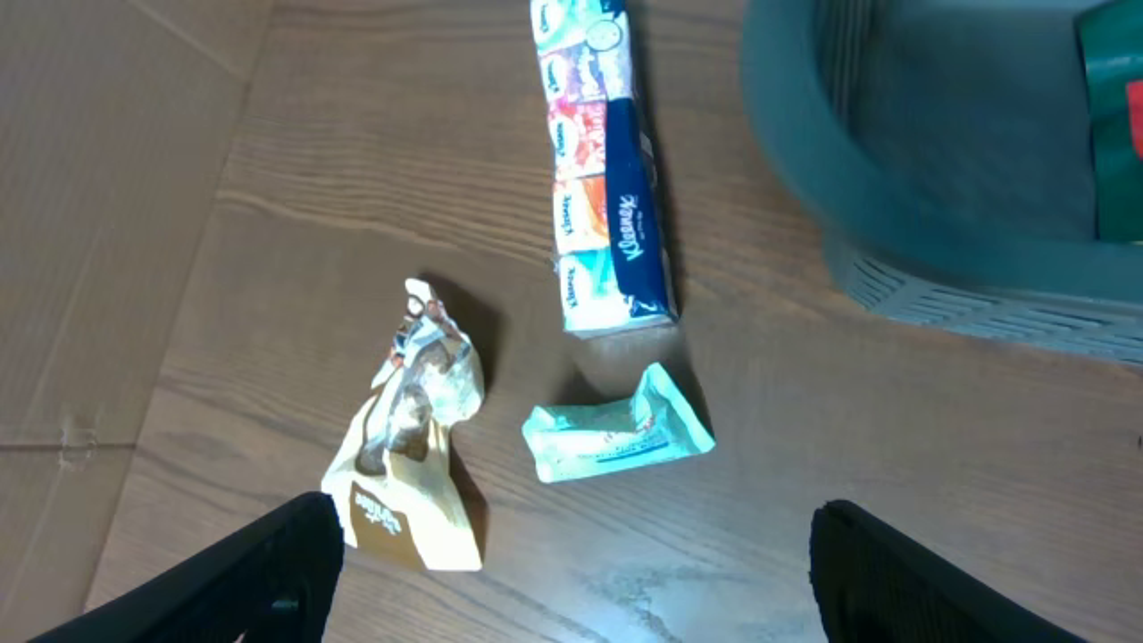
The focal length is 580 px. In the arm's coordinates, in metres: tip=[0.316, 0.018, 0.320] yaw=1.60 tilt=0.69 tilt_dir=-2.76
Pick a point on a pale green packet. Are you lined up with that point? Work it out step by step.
Pale green packet: pixel (629, 434)
Going straight down, the gripper lands at: (700, 455)
Gap right in the image ≈ -0.042 m
Gap up in the image ≈ 0.014 m
Image right, in the arm's axes = (cos(yaw), sin(yaw)) = (cos(1.60), sin(1.60)) = (-0.029, 1.000)
Image up, in the arm's axes = (-sin(yaw), cos(yaw)) = (-1.000, -0.029)
Move = gap right × image right + gap up × image up = -0.042 × (-0.029, 1.000) + 0.014 × (-1.000, -0.029) = (-0.013, -0.042) m
Goal = tip + move = (0.316, 0.018) + (-0.013, -0.042) = (0.303, -0.024) m
Distance to move = √((-0.013)² + (-0.042)²) = 0.044 m
Lined up (within 0.02 m)? 0.044 ≥ 0.02, so no
